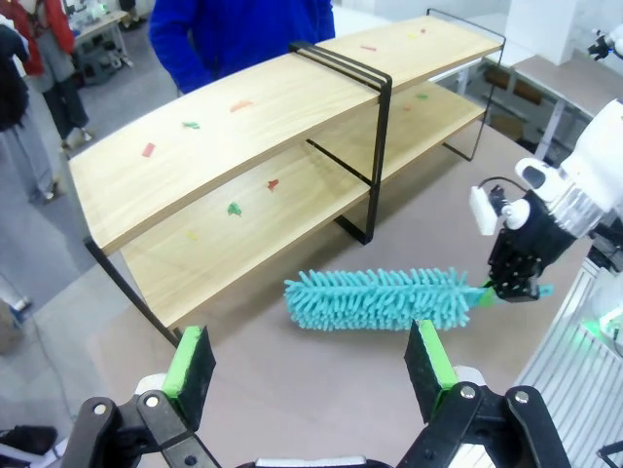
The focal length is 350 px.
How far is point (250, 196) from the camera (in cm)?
58.8
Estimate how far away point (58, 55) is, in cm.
169.6
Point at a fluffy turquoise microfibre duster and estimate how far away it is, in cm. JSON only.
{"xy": [382, 299], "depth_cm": 49.1}
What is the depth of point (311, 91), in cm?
45.0
